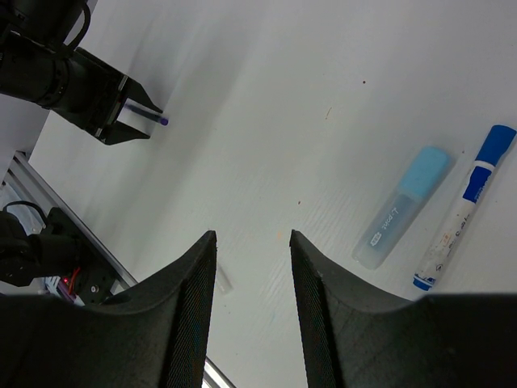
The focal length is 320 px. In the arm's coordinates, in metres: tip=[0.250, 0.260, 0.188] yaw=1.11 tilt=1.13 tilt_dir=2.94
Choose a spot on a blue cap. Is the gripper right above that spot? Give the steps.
Blue cap: at (499, 137)
Going straight down, the gripper lands at: (344, 248)
Gap right in the picture ≈ 0.130 m
Gap up in the picture ≈ 0.081 m
Picture right, in the arm's axes = (cos(yaw), sin(yaw)) = (cos(1.11), sin(1.11)) = (0.445, 0.896)
Picture up, in the arm's axes = (-sin(yaw), cos(yaw)) = (-0.896, 0.445)
Move = gap right × picture right + gap up × picture up = 0.130 × (0.445, 0.896) + 0.081 × (-0.896, 0.445) = (-0.015, 0.153) m
Goal = tip + move = (0.250, 0.260) + (-0.015, 0.153) = (0.235, 0.413) m
Distance to move = √((-0.015)² + 0.153²) = 0.154 m
Lined up (within 0.02 m)? 0.154 ≥ 0.02, so no
